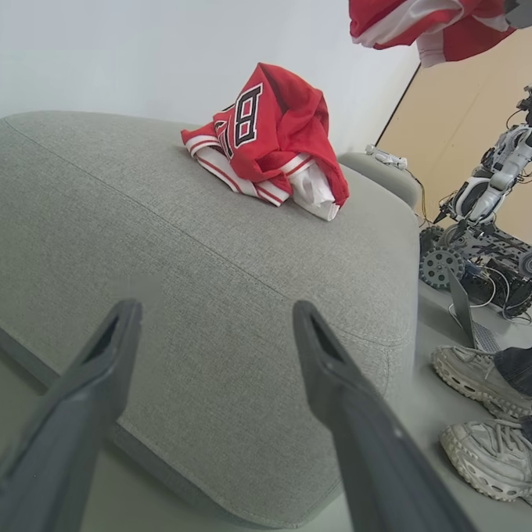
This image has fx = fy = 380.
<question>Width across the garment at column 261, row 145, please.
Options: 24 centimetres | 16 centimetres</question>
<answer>16 centimetres</answer>
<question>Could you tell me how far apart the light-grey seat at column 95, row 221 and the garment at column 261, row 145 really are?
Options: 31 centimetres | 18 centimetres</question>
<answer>18 centimetres</answer>
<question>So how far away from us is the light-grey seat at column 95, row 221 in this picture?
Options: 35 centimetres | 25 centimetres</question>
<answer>35 centimetres</answer>
